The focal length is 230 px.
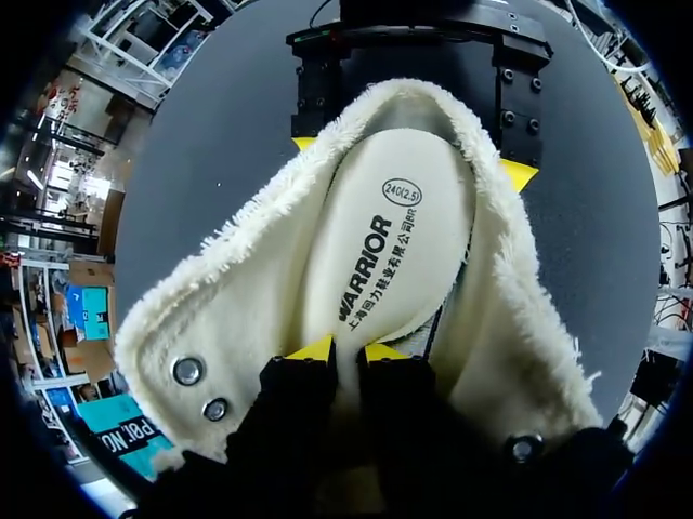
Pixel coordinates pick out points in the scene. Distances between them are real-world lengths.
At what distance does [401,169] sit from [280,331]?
0.084m

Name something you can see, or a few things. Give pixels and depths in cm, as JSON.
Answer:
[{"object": "cream insole", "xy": [389, 243], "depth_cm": 8.7}]

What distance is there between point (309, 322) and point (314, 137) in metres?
0.087

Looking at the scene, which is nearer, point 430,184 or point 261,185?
point 430,184

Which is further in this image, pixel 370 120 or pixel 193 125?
pixel 193 125

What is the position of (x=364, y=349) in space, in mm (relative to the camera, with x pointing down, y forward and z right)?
(40, 89, 6)

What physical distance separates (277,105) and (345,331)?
0.549 feet

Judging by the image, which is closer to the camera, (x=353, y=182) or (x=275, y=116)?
(x=353, y=182)

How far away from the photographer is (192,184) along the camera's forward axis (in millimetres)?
165

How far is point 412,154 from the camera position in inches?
3.30

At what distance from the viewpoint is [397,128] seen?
0.086m

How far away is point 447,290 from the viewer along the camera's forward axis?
0.081 metres

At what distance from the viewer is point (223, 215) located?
0.488ft

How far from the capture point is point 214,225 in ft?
0.494

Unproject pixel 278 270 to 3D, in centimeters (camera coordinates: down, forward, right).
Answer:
(0.7, 8.9, -2.8)

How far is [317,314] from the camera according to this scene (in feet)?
0.306

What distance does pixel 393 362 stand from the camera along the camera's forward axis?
7.5cm

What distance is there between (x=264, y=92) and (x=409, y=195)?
0.545 feet
